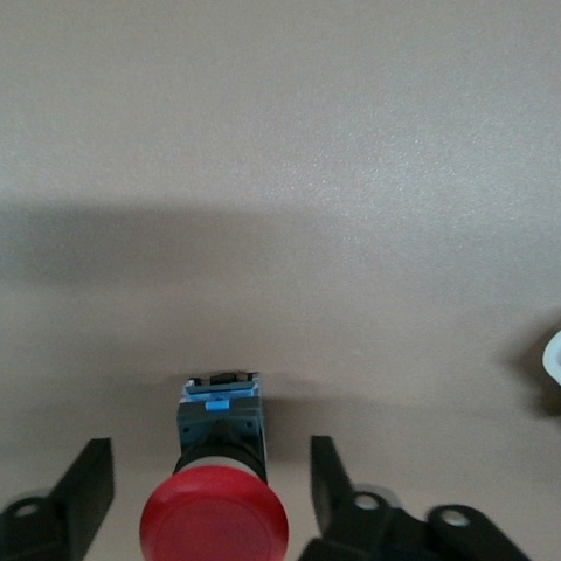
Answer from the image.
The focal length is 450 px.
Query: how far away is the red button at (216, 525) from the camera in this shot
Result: 114 mm
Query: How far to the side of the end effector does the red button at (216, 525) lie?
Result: right: 4 mm
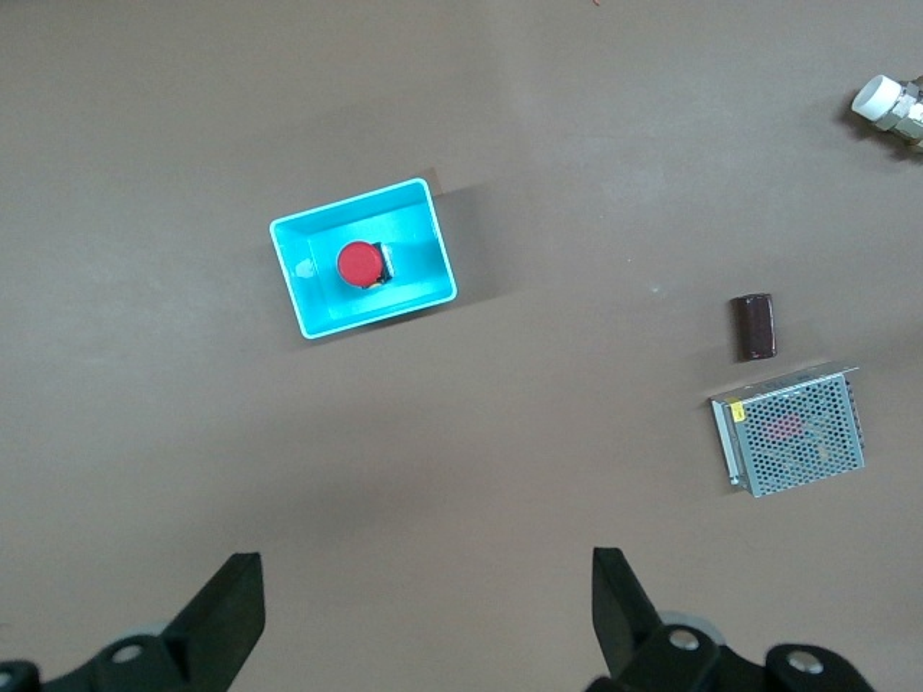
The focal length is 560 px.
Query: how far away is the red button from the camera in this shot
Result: 478 mm
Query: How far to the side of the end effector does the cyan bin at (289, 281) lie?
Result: left: 146 mm
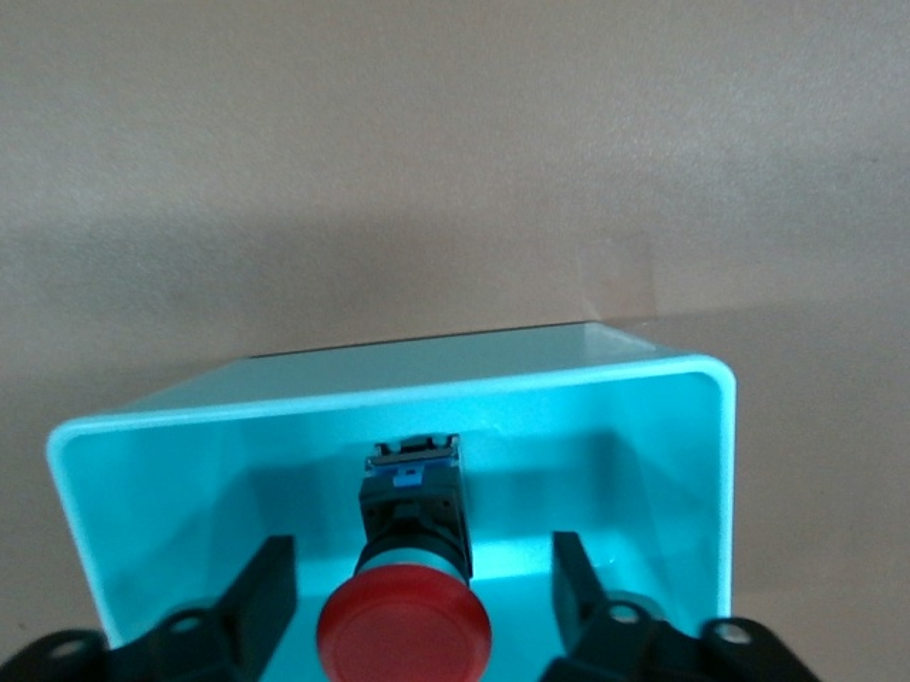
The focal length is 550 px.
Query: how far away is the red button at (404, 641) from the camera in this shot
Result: 114 mm
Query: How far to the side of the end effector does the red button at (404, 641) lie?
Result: left: 1 mm
